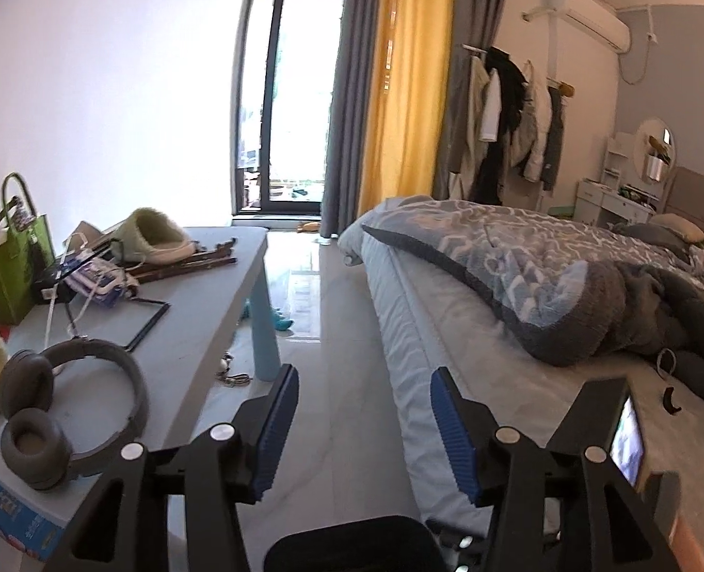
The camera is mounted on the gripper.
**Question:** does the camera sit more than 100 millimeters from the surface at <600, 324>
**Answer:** Yes.

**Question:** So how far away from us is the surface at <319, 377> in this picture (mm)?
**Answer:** 943 millimeters.

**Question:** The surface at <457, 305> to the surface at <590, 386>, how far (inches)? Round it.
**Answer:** 16 inches.

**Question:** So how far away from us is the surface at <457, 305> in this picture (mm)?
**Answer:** 528 millimeters.

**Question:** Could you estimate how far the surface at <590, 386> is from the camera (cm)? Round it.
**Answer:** 13 centimeters.

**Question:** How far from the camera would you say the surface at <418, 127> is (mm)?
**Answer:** 1708 millimeters.

